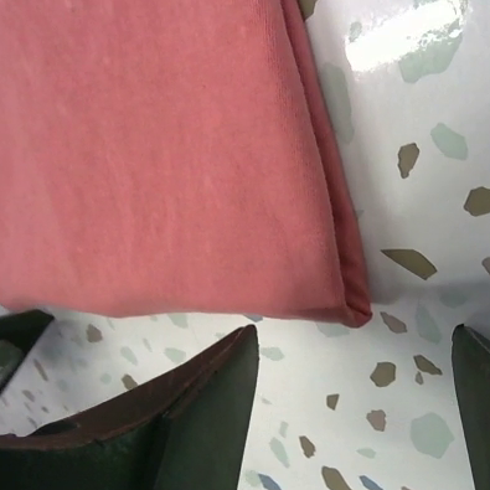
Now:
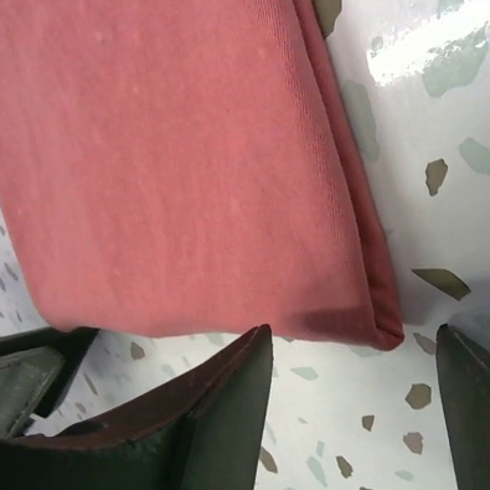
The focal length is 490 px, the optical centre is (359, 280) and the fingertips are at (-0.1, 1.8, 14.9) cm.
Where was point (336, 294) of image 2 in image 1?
[308, 272]
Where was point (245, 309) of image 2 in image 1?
[215, 287]
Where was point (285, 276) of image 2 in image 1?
[258, 253]
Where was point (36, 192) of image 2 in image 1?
out of view
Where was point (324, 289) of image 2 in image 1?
[296, 267]
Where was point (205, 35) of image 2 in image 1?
[183, 9]
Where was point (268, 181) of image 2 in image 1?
[243, 159]
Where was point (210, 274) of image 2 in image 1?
[179, 251]
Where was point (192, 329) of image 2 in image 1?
[158, 308]
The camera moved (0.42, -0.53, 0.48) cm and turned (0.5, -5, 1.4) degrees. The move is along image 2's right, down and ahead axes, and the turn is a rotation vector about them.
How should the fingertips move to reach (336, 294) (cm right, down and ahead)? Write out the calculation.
Match in image 1: (308, 272)
Lens distortion: small
With the camera's turn undone = (308, 272) rotated by (-0.5, 5, -1.4) degrees = (351, 277)
Disparity in y = 277 - 294 = -17 px
Pixels from centre = 277 - 280 = -3 px
Depth = (focal length * move down - pixels from centre * move ahead) / disparity = (490 * (-0.53) - (-3) * 0.48) / (-17) = (-259.7 - (-1.44)) / (-17) = -258.26 / (-17) = 15.2 cm
Right of the camera = (x - centre x) * depth / focal length = (336 - 359) * 15.2 / 490 = -0.7 cm
Down from the camera = (y - centre y) * depth / focal length = (294 - 280) * 15.2 / 490 = 0.4 cm
From the fingertips = (right, down, depth) - fingertips = (-0.7, 0.4, 15.2) - (-0.1, 1.8, 14.9) = (-0.6, -1.4, 0.3) cm
Between the fingers? maybe
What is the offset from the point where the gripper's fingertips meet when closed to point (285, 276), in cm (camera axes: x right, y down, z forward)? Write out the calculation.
Match in image 1: (258, 253)
Lens distortion: small
With the camera's turn undone = (258, 253) rotated by (-0.5, 5, -1.4) degrees = (301, 260)
Disparity in x = 301 - 285 = 16 px
Pixels from centre = 301 - 359 = -58 px
Depth = (focal length * move right - pixels from centre * move ahead) / disparity = (490 * 0.42 - (-58) * 0.48) / 16 = (205.8 - (-27.84)) / 16 = 233.64 / 16 = 14.6 cm
Right of the camera = (x - centre x) * depth / focal length = (285 - 359) * 14.6 / 490 = -2.2 cm
Down from the camera = (y - centre y) * depth / focal length = (276 - 280) * 14.6 / 490 = -0.1 cm
From the fingertips = (right, down, depth) - fingertips = (-2.2, -0.1, 14.6) - (-0.1, 1.8, 14.9) = (-2.1, -1.9, -0.3) cm
Between the fingers? maybe
